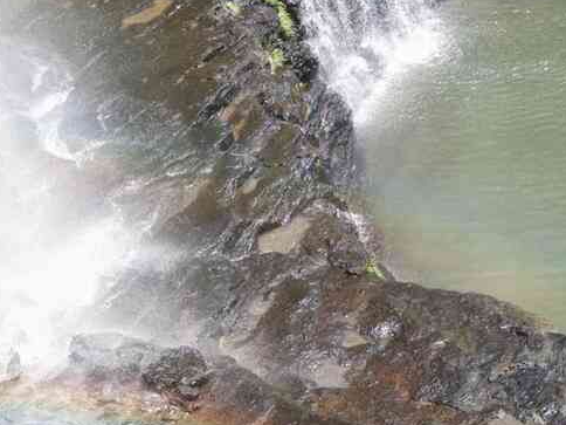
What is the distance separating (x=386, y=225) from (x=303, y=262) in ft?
12.6

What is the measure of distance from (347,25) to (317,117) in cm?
473

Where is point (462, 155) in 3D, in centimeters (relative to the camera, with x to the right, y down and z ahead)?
(340, -109, 2081)

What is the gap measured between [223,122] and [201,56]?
1.96 m

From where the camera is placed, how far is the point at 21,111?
19465 mm

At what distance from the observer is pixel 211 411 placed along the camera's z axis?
12.8 metres

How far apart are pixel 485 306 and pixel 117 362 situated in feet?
16.1

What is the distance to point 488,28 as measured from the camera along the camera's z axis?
25736 millimetres

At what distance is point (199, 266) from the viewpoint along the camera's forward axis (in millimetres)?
15737

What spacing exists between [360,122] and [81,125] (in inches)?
232

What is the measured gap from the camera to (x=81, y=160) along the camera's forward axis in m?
18.2

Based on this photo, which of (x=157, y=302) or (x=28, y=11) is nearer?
(x=157, y=302)

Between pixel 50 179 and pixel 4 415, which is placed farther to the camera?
pixel 50 179

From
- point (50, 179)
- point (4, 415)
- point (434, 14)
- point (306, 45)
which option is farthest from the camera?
point (434, 14)

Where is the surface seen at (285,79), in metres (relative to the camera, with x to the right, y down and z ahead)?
(0.05, -2.47, 20.10)

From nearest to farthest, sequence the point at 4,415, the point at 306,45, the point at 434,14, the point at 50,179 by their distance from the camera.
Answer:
the point at 4,415, the point at 50,179, the point at 306,45, the point at 434,14

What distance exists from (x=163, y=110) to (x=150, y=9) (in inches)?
139

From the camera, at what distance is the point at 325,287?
1494 centimetres

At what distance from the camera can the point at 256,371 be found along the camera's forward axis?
13.9m

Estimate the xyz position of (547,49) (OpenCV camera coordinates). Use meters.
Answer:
(5.89, -3.63, 24.54)

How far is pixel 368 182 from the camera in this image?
66.1ft

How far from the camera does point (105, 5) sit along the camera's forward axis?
2202 centimetres

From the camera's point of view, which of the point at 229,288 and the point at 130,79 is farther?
the point at 130,79
